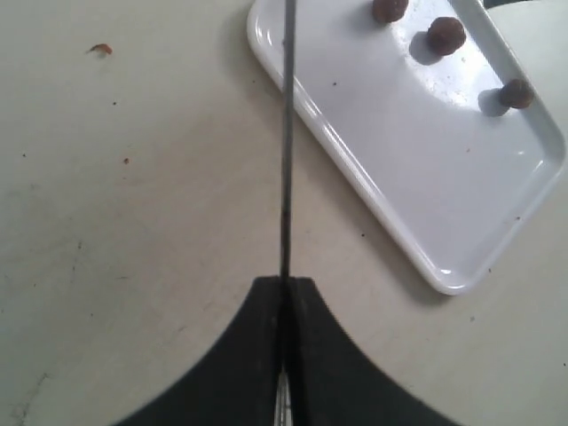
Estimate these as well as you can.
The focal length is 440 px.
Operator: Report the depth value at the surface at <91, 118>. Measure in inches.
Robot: About 10.0 in
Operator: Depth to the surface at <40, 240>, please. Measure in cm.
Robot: About 23.9 cm
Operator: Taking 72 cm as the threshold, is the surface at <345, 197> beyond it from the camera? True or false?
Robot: False
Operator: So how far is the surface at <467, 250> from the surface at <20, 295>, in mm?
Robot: About 302 mm
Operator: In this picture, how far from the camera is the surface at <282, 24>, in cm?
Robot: About 30.3 cm
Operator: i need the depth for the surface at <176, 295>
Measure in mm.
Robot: About 262 mm
